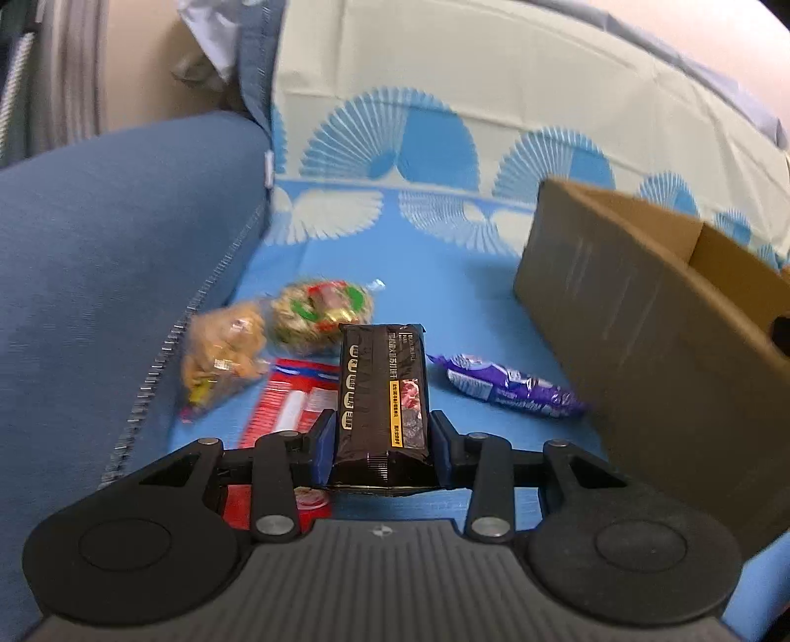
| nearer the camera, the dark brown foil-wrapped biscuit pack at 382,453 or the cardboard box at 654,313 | the dark brown foil-wrapped biscuit pack |
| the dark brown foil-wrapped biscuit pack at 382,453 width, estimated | 37 mm |
